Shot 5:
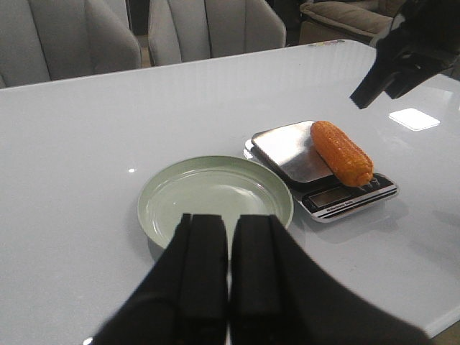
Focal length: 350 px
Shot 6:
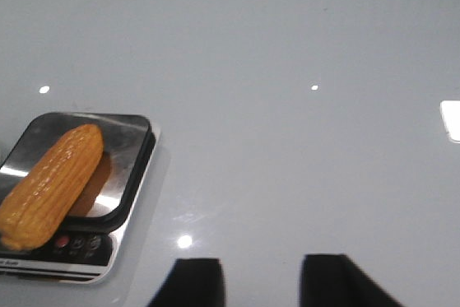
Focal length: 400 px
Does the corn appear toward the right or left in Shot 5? right
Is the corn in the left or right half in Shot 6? left
